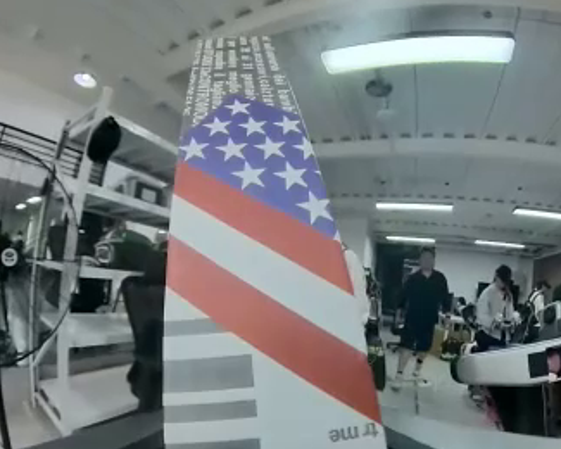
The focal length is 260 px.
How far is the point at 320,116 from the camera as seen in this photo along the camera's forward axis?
2.86 meters

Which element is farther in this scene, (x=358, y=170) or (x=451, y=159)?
(x=358, y=170)

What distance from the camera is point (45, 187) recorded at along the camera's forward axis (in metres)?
1.32

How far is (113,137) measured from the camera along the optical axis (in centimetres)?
122.8

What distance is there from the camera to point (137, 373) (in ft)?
3.50

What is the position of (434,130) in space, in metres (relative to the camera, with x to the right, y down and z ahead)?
(1.714, -1.100, 2.695)

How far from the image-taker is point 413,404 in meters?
2.06

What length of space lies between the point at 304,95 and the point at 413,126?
4.086 ft

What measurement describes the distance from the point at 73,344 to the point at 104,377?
29.97 inches

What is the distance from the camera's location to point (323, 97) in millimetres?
2547

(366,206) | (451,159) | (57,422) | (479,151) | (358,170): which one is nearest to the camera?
(57,422)

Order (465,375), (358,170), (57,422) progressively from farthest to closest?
(358,170) → (57,422) → (465,375)

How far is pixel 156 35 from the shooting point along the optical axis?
6.035ft

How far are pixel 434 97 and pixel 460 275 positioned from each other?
484.7 cm

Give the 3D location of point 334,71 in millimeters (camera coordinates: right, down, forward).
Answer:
(367, -1059, 1699)

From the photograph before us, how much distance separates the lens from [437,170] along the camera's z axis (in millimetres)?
3494

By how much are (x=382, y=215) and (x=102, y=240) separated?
535.8cm

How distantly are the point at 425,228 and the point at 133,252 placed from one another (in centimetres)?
605.9

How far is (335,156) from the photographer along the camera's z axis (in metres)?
3.31

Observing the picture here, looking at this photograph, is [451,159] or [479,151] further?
[451,159]

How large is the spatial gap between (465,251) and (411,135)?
4.15m

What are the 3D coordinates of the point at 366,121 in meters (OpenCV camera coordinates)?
(0.955, -1.162, 2.817)

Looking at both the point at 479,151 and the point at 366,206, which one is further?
the point at 366,206
